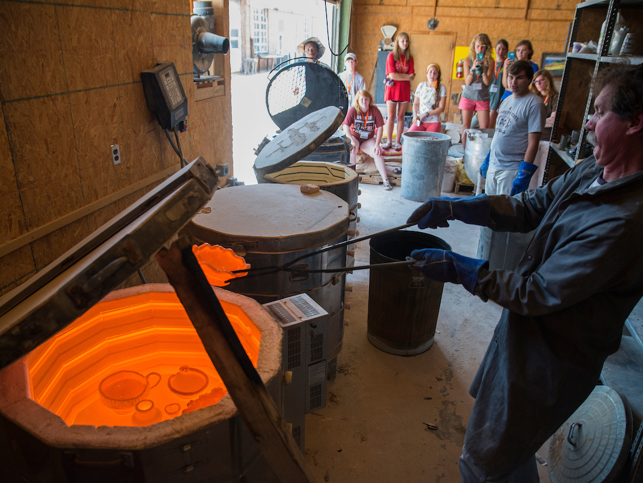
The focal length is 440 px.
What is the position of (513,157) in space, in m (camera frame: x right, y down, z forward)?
(2.09, -0.91, 4.82)

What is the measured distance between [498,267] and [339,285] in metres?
2.03

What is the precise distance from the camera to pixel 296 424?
6.61ft

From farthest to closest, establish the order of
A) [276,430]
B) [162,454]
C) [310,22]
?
[310,22]
[162,454]
[276,430]

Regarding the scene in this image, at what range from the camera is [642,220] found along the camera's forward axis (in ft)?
5.01

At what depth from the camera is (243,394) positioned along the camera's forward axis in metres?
1.00

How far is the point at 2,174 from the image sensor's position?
5.60 ft

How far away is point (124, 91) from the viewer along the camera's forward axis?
2424 mm

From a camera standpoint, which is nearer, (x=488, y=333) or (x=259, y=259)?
(x=259, y=259)

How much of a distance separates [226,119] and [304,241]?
7.03 ft

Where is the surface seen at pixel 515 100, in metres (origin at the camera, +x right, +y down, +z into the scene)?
(2.05, -1.49, 4.67)

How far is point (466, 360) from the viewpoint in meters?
3.36

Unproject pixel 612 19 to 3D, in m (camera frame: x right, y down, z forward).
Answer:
(2.24, -1.71, 3.41)

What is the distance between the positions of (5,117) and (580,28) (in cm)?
508

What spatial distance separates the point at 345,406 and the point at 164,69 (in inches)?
94.8

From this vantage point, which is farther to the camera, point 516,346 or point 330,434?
point 330,434

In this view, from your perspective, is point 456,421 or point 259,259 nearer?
point 259,259

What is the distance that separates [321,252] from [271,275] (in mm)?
327

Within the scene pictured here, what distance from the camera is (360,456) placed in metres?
2.51

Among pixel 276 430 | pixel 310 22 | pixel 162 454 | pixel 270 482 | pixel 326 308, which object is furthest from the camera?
pixel 310 22

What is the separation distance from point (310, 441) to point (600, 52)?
142 inches

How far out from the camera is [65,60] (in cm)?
200

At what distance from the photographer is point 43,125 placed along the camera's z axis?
6.20 feet
